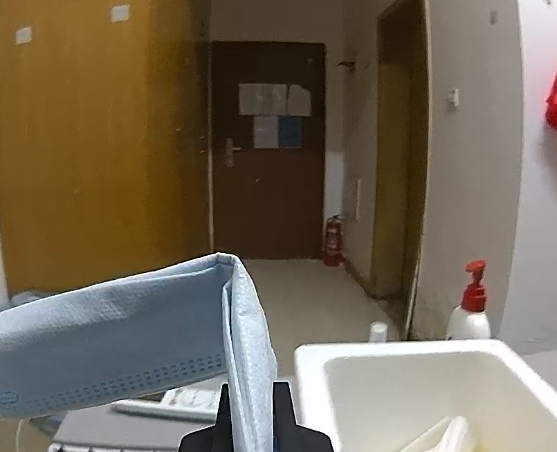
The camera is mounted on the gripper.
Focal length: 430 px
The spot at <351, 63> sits 345 cm from the camera.
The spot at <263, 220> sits 401 cm from the camera.
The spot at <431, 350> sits 30 cm from the camera.
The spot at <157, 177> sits 153 cm from the camera.
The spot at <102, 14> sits 123 cm from the camera.
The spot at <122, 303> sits 11 cm from the camera.
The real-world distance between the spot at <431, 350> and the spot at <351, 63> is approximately 353 cm.
